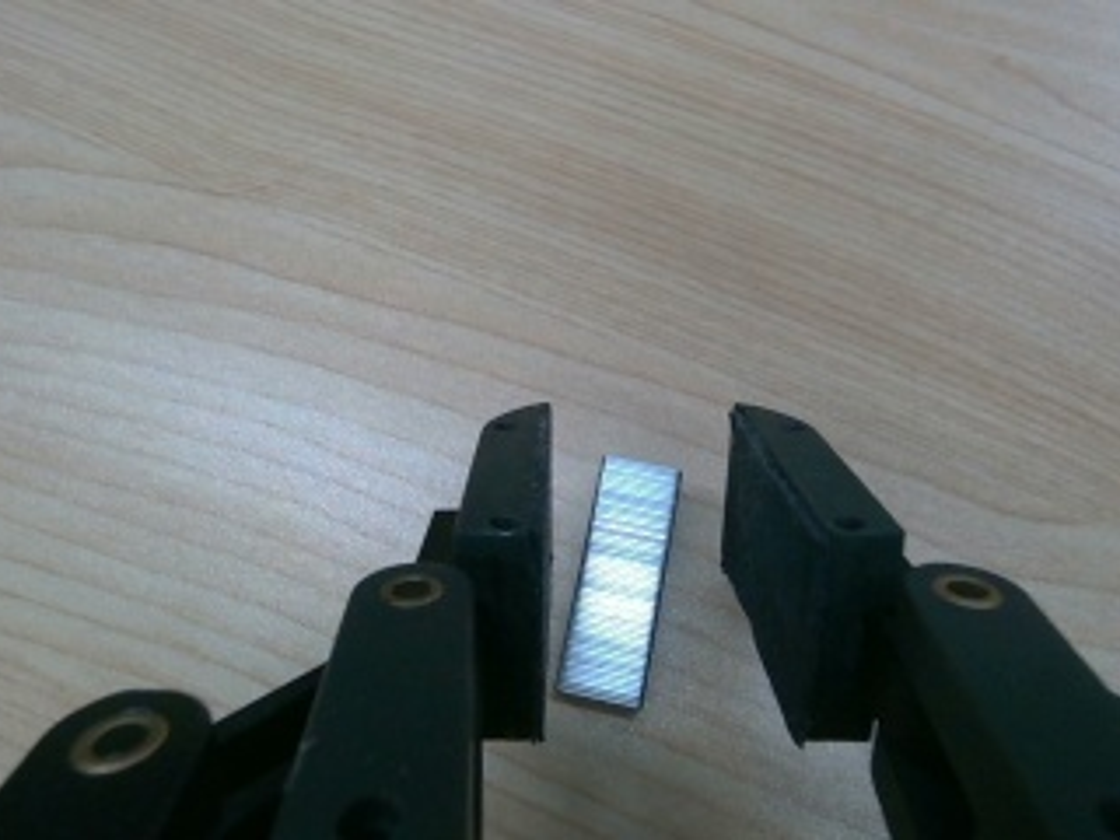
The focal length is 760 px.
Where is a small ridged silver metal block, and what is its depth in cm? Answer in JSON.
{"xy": [617, 603], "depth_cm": 11.0}
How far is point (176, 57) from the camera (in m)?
0.161
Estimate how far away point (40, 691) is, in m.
0.113
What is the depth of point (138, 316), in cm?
13.7
